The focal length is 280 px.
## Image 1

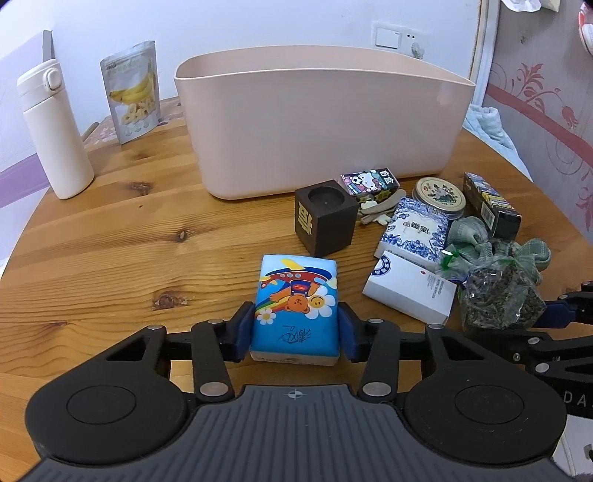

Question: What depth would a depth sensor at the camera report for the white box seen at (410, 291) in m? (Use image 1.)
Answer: 0.165 meters.

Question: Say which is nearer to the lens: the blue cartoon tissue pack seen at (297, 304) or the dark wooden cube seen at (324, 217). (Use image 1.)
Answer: The blue cartoon tissue pack.

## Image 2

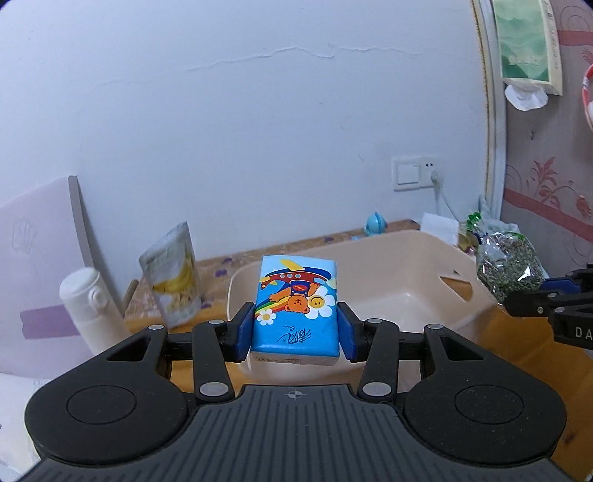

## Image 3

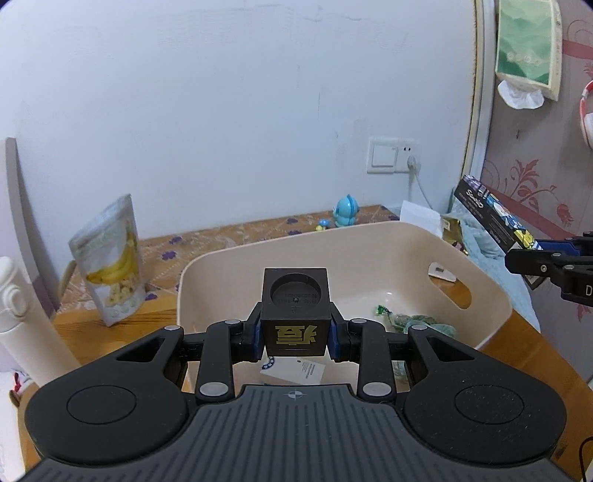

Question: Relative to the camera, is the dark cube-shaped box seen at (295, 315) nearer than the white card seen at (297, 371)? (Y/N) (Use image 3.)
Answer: Y.

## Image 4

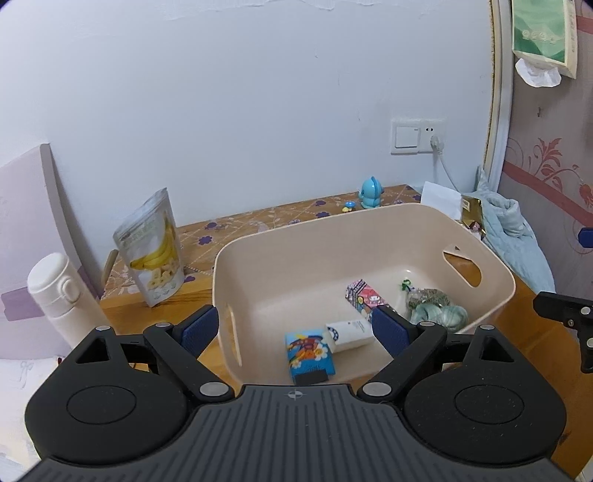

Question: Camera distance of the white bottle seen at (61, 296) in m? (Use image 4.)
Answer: 0.197 meters.

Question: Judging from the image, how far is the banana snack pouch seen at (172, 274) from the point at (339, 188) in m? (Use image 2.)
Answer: 0.434 meters.

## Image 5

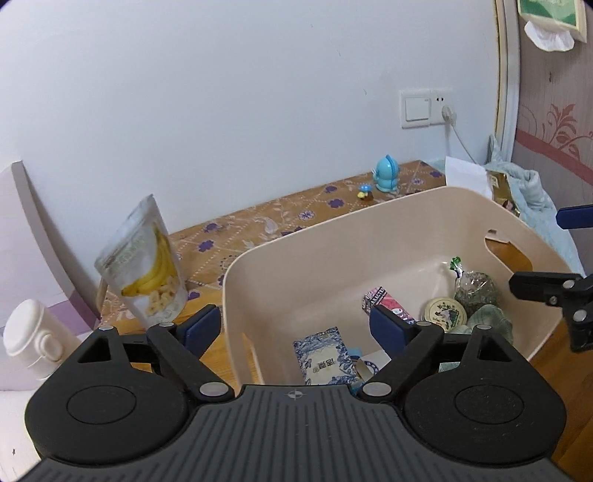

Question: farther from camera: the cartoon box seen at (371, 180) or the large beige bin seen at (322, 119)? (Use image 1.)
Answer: The cartoon box.

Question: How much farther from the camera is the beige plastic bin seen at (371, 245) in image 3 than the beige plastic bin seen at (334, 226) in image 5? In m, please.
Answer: 0.080 meters.

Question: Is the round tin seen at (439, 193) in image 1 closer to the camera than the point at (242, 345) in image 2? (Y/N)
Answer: N.

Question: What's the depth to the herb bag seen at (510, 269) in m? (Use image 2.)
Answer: 0.158 meters.

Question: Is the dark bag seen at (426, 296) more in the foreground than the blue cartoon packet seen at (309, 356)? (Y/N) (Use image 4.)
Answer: N.

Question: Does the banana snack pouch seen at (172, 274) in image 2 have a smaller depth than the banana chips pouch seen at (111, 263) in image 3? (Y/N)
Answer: N.

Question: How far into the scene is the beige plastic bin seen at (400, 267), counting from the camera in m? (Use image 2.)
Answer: 0.421 meters.

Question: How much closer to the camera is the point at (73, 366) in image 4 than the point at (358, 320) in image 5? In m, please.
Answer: 0.252 meters.

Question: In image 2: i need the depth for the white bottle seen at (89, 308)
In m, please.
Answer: 0.243 meters.

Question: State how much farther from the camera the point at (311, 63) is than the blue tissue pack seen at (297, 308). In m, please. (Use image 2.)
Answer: 0.393 meters.

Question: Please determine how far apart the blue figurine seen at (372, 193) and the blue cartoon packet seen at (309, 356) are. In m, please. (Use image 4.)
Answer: 0.389 meters.

